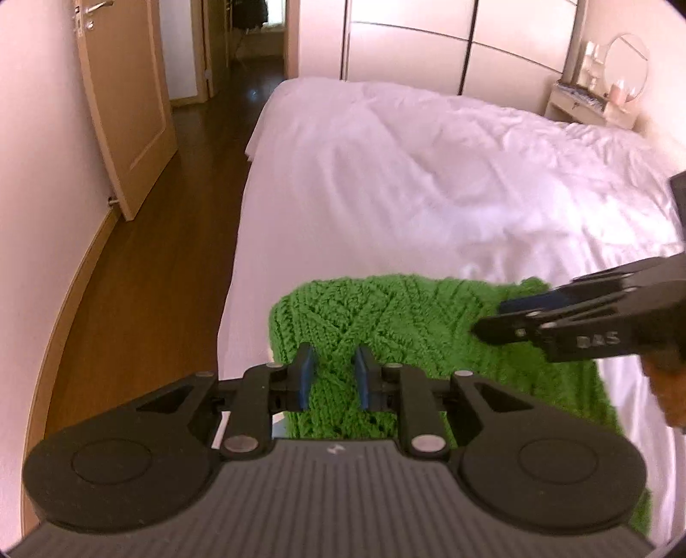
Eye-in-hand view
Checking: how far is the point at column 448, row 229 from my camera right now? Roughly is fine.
Close to 37 centimeters.
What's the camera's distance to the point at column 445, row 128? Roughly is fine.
Its depth is about 64 centimeters.
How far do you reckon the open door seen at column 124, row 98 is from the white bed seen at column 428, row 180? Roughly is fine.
Roughly 140 centimeters.
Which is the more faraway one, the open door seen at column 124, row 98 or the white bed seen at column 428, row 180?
That would be the open door.
